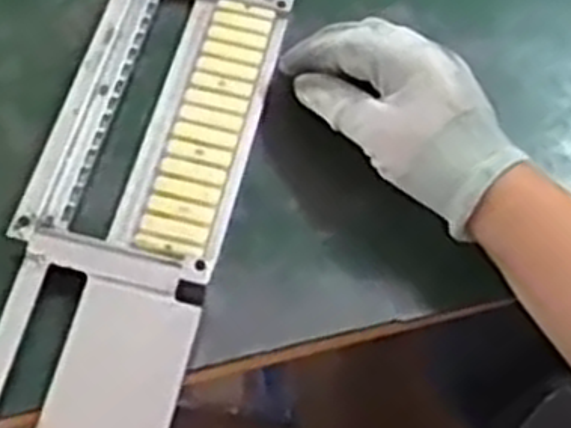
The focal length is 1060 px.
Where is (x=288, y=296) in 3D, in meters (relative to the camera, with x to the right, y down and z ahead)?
(0.001, 0.040, 0.527)

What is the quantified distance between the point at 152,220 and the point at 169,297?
46 mm

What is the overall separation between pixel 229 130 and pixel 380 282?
0.369 ft

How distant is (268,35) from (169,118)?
0.273 feet

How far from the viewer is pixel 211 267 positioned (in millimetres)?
508

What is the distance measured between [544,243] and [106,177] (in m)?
0.219

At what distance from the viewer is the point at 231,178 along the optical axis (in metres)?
0.543

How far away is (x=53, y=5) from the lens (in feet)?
1.958

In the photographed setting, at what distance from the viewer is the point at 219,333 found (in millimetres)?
509

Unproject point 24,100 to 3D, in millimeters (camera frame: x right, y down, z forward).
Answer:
(-142, -62, 573)

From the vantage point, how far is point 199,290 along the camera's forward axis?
50.2 centimetres

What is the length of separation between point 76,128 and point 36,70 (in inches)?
2.27

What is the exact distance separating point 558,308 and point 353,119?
133 mm

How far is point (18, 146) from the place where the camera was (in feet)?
1.843

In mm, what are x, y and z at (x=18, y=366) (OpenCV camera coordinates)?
(-121, 69, 484)

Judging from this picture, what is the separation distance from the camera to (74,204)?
528 millimetres

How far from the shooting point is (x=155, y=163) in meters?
0.545

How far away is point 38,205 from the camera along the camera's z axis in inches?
20.38
